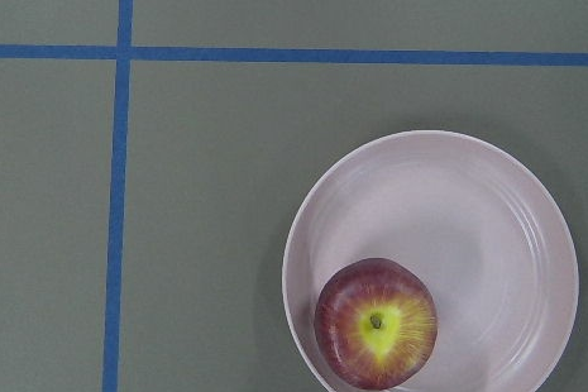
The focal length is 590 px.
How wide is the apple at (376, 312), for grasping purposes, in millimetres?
Approximately 75 millimetres.
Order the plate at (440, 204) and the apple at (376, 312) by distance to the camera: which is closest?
The apple is closer.
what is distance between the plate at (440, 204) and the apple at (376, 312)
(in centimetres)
Approximately 10.6 centimetres.
